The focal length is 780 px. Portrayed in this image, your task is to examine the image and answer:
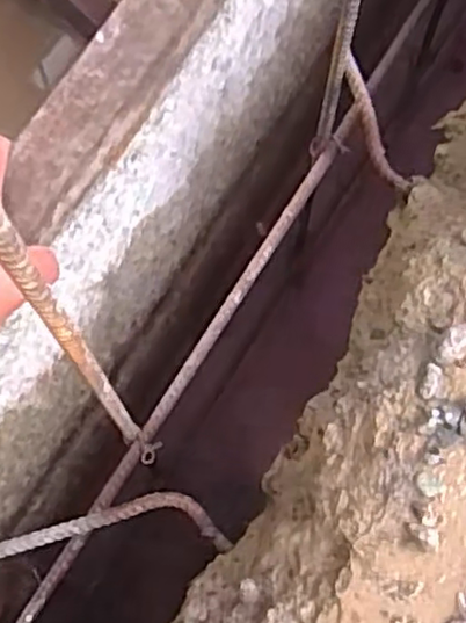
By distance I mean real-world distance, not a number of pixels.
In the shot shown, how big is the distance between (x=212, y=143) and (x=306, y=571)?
0.435m

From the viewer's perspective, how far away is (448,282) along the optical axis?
1.460 feet

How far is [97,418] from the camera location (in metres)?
0.804

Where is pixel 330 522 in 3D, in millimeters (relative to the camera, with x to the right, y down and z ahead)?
(54, 117, 416)

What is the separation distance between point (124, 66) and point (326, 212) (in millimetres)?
391

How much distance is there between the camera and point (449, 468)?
40.4cm

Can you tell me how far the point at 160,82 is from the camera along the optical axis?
57.6 centimetres

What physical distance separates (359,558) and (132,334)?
1.440 ft

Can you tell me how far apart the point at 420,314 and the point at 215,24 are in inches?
11.75

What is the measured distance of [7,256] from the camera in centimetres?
28.3

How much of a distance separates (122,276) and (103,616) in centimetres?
40.3

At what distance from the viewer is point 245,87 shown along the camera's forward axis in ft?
2.419

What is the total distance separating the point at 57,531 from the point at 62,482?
11.24 inches

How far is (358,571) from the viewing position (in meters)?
0.393

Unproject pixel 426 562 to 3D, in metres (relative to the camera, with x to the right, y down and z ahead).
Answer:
(0.101, 0.132, 0.389)

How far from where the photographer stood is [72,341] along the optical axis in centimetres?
37.8

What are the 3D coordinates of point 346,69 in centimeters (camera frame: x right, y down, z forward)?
(8.5, -17.7, 59.2)

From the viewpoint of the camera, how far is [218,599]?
457 mm
